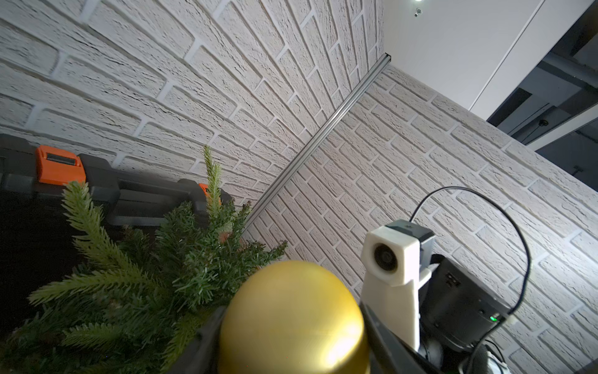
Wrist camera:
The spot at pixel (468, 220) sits 67.7 cm from the camera.
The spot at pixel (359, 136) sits 84.9 cm from the camera.
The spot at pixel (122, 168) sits 47.2 cm from the camera.
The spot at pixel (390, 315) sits 16.9 cm from the camera.
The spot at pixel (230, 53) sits 44.8 cm from the camera.
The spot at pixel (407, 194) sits 75.6 cm from the camera.
